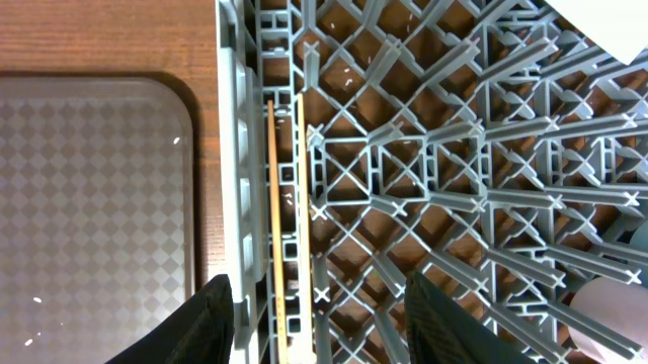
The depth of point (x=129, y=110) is 0.295m.
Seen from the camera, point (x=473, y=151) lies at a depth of 0.294m.
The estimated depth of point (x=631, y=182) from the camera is 0.302m.
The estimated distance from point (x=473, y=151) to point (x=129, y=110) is 0.313m.
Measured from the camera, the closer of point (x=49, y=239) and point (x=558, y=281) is point (x=558, y=281).
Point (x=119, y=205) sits 0.296m from the camera.
